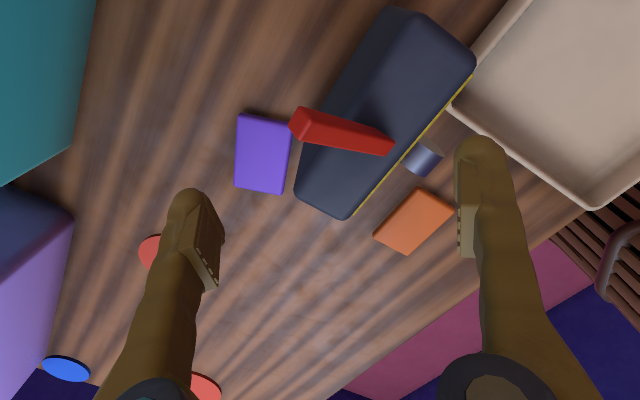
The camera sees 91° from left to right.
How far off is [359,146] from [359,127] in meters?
0.01

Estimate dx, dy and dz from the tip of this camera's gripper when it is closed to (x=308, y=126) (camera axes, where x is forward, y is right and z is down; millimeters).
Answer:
(11, -9, -30)

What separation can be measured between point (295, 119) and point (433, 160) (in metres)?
0.12

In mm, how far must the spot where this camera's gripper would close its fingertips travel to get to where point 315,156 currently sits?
84

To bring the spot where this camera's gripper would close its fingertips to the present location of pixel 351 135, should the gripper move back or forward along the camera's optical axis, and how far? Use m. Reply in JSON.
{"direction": "forward", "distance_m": 0.034}

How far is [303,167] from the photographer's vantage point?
0.762ft

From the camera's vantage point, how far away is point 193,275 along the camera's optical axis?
4.27 inches

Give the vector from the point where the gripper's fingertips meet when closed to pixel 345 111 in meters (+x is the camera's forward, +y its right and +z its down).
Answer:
(0.062, 0.013, -0.052)

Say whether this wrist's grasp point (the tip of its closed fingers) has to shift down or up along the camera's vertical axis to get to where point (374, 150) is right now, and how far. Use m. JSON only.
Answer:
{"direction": "up", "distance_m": 0.027}

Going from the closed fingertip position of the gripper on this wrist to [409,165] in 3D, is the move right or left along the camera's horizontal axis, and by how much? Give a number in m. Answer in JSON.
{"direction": "right", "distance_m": 0.062}

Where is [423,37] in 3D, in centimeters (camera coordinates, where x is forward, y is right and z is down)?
(16.8, 5.5, -8.7)

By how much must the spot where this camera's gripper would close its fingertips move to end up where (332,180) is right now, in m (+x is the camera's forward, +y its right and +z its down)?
(0.083, 0.005, -0.010)

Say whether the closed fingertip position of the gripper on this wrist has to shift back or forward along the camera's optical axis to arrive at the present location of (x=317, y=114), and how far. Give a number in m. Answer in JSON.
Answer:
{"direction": "forward", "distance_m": 0.019}

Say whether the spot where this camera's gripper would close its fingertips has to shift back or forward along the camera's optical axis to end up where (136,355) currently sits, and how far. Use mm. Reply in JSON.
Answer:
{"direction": "back", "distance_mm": 61}

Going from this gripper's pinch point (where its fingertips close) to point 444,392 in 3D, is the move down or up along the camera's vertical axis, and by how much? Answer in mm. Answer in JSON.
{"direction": "down", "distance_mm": 35}

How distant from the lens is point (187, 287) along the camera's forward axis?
4.00 inches

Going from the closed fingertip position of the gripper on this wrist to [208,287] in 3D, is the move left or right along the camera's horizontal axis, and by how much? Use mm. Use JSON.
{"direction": "left", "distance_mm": 44}

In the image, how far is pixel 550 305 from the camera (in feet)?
5.12

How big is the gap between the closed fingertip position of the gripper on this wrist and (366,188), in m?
0.09
